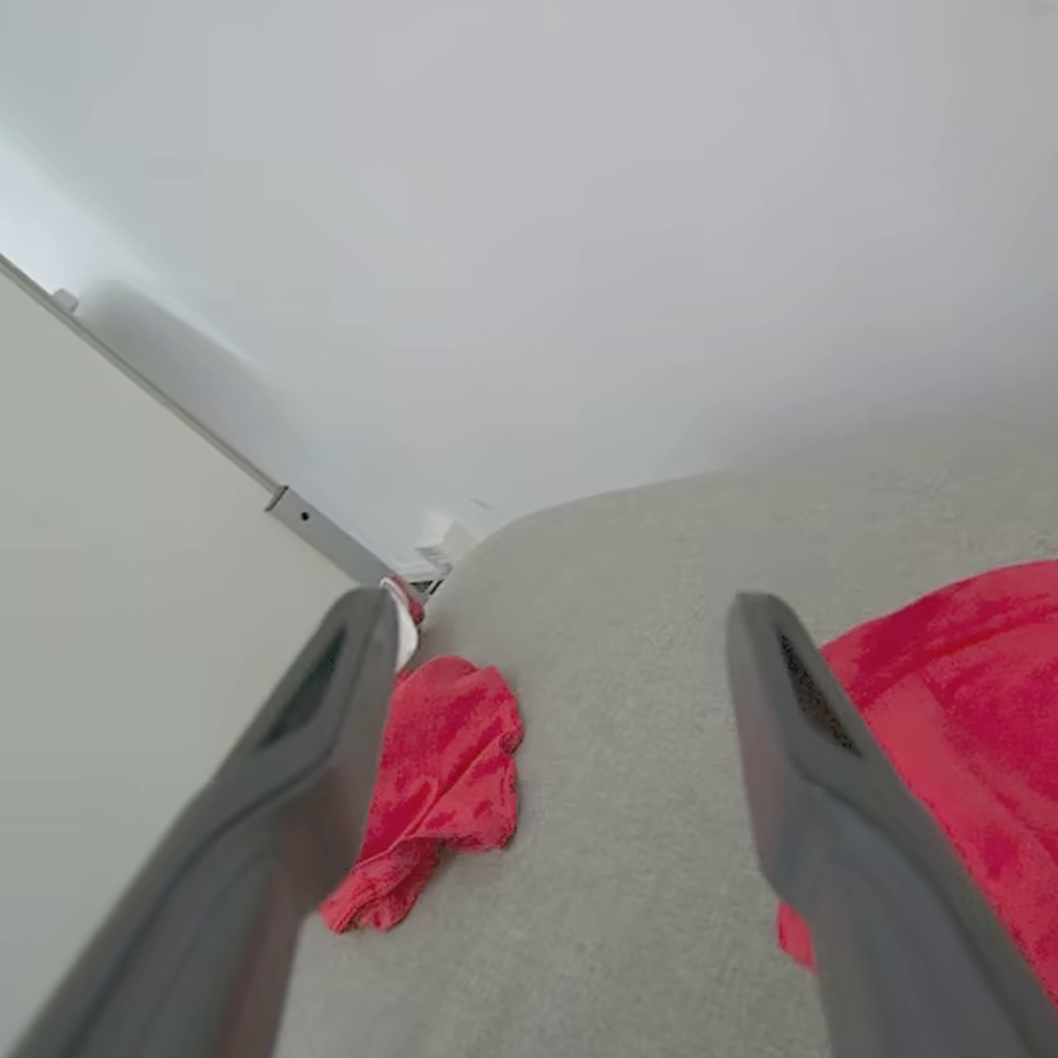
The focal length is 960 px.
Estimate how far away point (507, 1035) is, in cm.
38.3
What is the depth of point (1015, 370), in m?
0.66
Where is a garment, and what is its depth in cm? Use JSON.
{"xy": [444, 798], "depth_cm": 47.1}
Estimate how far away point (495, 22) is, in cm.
62.5
